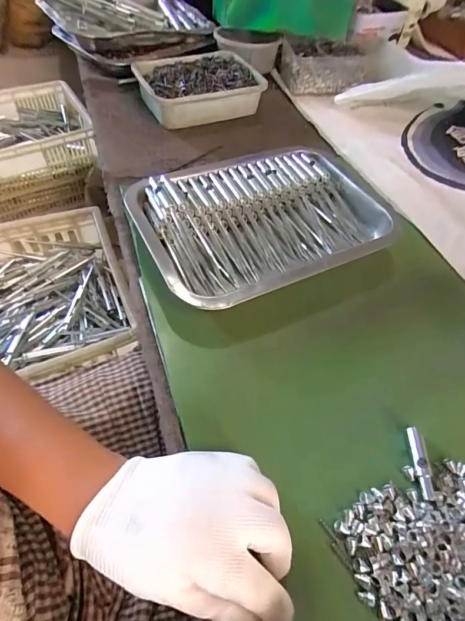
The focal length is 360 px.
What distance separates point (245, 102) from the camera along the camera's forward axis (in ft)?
1.724

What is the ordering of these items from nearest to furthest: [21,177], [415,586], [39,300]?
[415,586] → [39,300] → [21,177]

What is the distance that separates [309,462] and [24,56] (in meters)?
2.136

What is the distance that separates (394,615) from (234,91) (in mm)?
583

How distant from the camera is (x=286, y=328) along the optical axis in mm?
331

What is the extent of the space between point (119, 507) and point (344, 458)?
0.551 ft

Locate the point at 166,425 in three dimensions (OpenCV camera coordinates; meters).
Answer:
(-0.052, 0.091, 0.284)

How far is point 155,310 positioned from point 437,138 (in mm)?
495

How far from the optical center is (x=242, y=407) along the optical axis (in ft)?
0.988

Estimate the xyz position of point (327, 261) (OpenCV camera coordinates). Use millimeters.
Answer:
(89, -45, 336)

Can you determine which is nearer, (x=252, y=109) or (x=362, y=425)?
(x=362, y=425)

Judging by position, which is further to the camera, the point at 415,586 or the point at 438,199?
the point at 438,199

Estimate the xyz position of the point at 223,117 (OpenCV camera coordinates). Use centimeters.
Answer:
(-1.3, -28.4, 52.8)

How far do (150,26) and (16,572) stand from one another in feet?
2.423

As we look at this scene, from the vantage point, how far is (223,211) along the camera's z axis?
386mm

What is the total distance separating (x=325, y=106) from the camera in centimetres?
57.7

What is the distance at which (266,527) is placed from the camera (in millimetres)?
204

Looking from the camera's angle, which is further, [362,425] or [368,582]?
[362,425]

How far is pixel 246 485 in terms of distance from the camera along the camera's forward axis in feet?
0.726

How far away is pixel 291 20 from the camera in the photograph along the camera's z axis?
596mm

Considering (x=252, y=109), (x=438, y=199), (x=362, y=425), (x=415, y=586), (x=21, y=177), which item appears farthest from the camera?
(x=21, y=177)

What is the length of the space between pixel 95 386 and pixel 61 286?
422 millimetres

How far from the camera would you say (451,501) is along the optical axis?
0.847 ft
